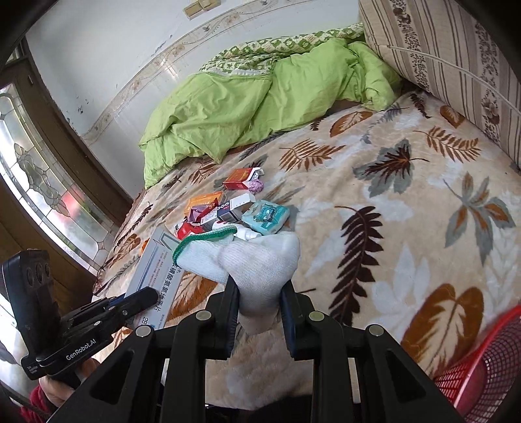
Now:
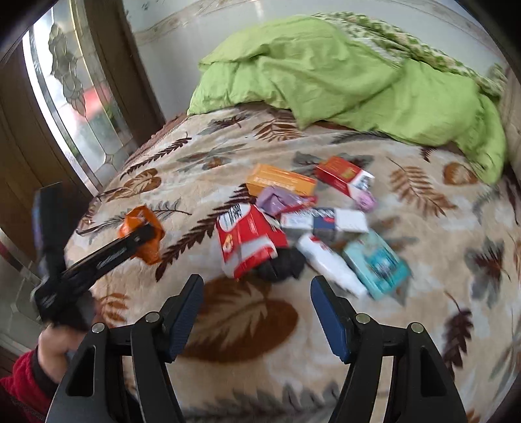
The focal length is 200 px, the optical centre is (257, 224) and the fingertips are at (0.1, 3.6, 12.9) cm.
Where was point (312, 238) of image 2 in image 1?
[218, 221]
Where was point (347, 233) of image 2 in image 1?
[240, 209]
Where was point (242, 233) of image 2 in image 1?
[179, 236]
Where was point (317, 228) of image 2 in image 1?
[220, 215]
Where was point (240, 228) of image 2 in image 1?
[178, 235]
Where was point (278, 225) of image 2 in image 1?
[198, 224]
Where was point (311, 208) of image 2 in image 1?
[216, 207]
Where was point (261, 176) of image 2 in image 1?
[191, 205]
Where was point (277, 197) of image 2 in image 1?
[195, 210]
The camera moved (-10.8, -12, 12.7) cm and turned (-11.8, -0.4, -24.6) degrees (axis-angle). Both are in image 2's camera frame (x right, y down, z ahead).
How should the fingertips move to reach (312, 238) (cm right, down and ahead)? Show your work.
Same point in image 1: (218, 221)
Lens distortion: small
With the camera's turn undone = (218, 221) rotated by (11.8, 0.4, 24.6) degrees = (232, 164)
Shift in x = 232 - 312 = -80 px
Pixels from centre = 232 - 257 = -25 px
Depth = (focal length · move right - pixels from centre · move ahead) / shift = (200 · (-10.8) - (-25) · 12.7) / (-80) = (-2160 - (-317.5)) / (-80) = -1842.5 / (-80) = 23.0 cm
Right of the camera ≈ 6.6 cm
Down from the camera ≈ 1.6 cm
From the fingertips = (right, down, depth) - fingertips = (6.6, 1.6, 23.0) - (0.1, 3.6, 12.9) = (6.5, -2.0, 10.1) cm
Would the fingertips close on that exact spot? no
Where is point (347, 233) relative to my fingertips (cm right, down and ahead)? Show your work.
Same point in image 1: (240, 209)
Lens distortion: too large to triangulate
Estimated depth ≈ 22.2 cm
Right of the camera ≈ 10.9 cm
Down from the camera ≈ 1.1 cm
From the fingertips = (right, down, depth) - fingertips = (10.9, 1.1, 22.2) - (0.1, 3.6, 12.9) = (10.8, -2.5, 9.3) cm
Would the fingertips close on that exact spot? no
